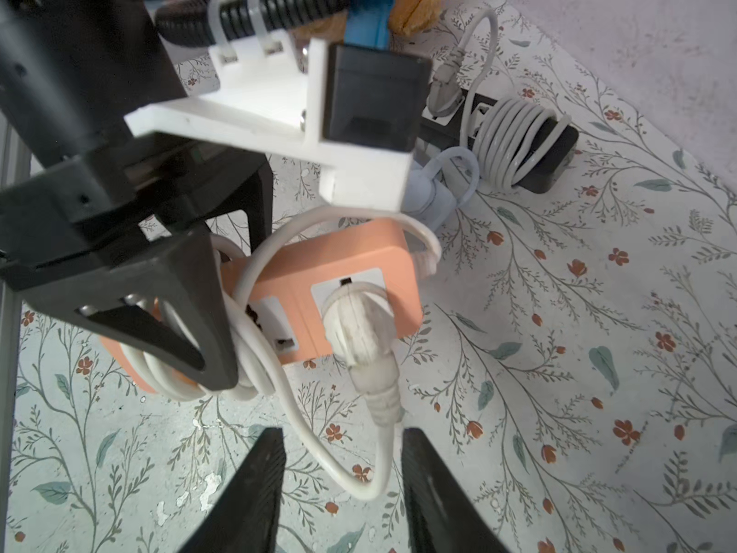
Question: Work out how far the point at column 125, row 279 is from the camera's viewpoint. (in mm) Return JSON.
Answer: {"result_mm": 87}

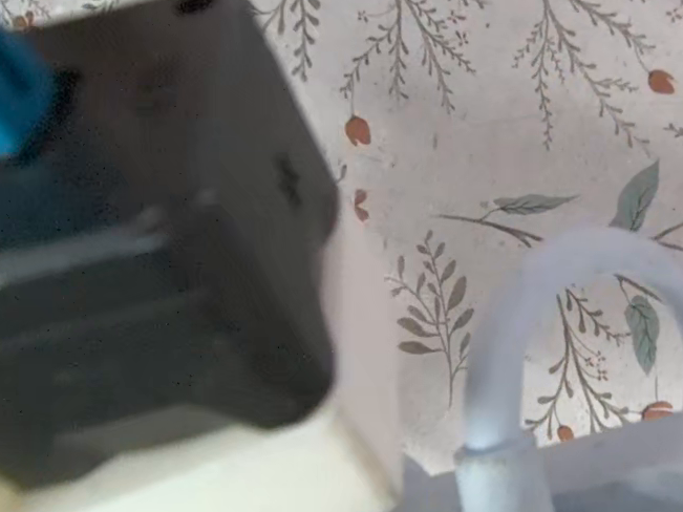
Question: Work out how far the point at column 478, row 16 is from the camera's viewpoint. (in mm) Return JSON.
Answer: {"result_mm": 253}

